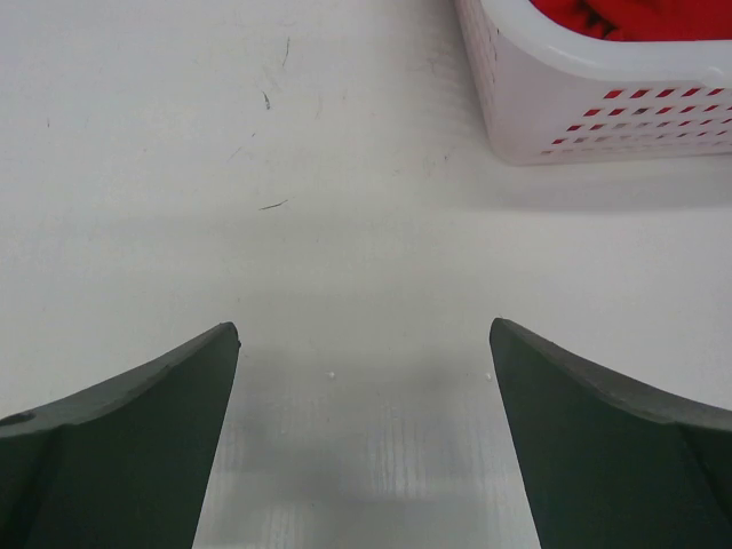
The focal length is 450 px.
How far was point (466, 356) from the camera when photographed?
7.90 inches

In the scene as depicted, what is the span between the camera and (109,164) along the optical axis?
229 millimetres

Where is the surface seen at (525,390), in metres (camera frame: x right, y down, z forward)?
(0.043, 0.030, 0.122)

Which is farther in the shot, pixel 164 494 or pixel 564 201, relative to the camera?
pixel 564 201

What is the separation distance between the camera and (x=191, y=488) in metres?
0.111

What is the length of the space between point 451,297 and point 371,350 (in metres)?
0.046

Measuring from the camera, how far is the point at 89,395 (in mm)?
88

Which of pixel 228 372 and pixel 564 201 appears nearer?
pixel 228 372

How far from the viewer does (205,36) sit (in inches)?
10.48

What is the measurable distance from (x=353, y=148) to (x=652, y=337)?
0.576 ft

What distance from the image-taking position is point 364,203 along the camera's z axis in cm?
22.8

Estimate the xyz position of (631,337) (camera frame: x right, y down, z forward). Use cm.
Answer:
(12.4, 2.7, 20.8)

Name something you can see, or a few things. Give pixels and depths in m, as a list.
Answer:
- white lattice basket (595, 103): 0.176 m

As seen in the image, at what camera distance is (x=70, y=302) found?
201 mm

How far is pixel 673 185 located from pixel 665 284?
2.42 inches

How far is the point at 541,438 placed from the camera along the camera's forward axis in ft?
0.363

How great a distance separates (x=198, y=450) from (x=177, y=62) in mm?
232
